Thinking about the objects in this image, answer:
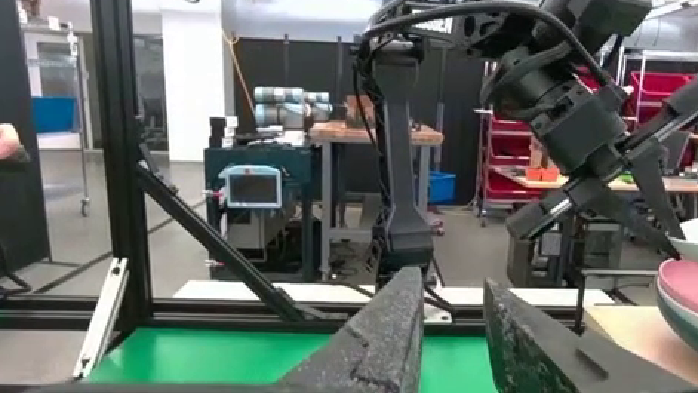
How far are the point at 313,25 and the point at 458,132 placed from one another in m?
2.12

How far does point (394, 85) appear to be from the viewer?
2.124 feet

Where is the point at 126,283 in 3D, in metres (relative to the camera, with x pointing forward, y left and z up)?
(0.655, 0.287, -0.114)

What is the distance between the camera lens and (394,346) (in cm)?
6.9

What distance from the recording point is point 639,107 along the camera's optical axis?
3.46 meters

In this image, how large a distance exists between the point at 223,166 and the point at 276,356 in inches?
79.35

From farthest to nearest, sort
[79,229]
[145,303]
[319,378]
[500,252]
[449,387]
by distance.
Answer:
[79,229], [500,252], [145,303], [449,387], [319,378]

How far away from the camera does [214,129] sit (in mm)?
2618

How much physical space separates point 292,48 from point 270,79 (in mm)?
286

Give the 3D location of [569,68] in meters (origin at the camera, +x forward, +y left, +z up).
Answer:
(0.371, -0.178, 0.103)

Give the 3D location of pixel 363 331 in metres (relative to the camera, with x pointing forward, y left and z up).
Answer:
(0.074, -0.002, -0.021)

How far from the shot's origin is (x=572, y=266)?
2585 millimetres

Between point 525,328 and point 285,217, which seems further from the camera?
point 285,217

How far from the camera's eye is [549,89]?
1.233ft

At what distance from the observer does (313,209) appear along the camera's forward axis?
114.14 inches

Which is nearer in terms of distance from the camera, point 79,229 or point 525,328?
point 525,328

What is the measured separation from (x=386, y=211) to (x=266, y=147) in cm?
192.3

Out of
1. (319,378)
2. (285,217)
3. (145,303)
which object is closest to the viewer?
(319,378)

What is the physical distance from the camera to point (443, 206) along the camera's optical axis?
395.3 centimetres

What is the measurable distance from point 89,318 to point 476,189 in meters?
3.35

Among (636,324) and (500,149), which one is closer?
(636,324)

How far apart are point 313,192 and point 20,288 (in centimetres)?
188.0

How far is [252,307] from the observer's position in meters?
0.70
